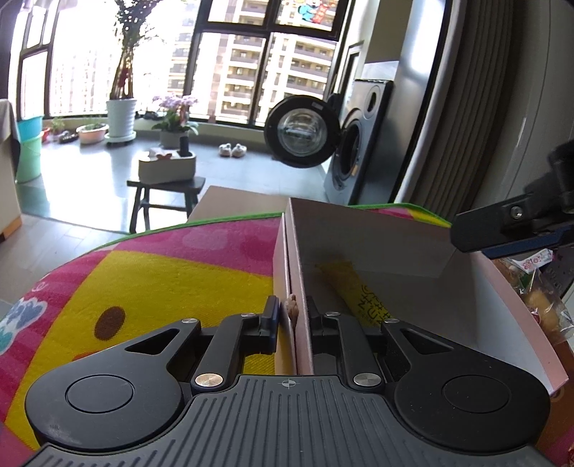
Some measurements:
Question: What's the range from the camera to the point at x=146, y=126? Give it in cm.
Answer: It's about 221.0 centimetres away.

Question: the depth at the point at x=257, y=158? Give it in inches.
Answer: The depth is 89.2 inches.

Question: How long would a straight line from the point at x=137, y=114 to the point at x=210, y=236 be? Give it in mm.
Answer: It's about 2710 millimetres.

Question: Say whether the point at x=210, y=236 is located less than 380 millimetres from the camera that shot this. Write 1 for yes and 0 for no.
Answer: 1

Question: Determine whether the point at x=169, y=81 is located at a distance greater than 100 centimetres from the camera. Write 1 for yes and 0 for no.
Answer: 1

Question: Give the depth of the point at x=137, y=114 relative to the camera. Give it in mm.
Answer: I'd estimate 2187 millimetres.

